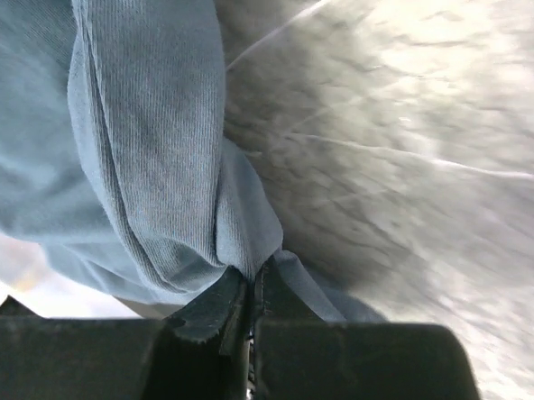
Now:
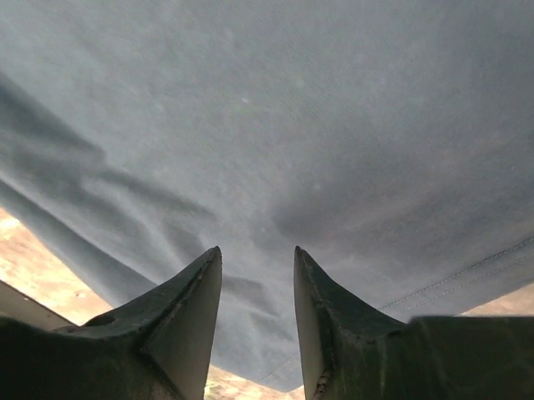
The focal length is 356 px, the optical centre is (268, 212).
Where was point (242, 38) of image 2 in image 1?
out of view
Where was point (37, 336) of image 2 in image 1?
on the gripper
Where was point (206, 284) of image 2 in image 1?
on the gripper
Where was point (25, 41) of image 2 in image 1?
out of view
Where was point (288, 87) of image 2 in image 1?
out of view
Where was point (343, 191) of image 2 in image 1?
out of view
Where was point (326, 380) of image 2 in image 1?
on the gripper
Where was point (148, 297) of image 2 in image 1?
on the gripper
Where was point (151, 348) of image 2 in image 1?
on the gripper
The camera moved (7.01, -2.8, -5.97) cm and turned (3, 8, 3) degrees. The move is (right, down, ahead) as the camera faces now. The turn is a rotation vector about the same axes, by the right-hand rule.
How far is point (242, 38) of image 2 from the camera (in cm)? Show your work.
Same point in image 1: out of view, so can't triangulate
Estimated depth: about 12.4 cm
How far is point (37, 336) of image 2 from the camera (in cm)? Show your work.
Same point in image 1: it moves with the camera, so can't triangulate
Estimated depth: about 3.9 cm
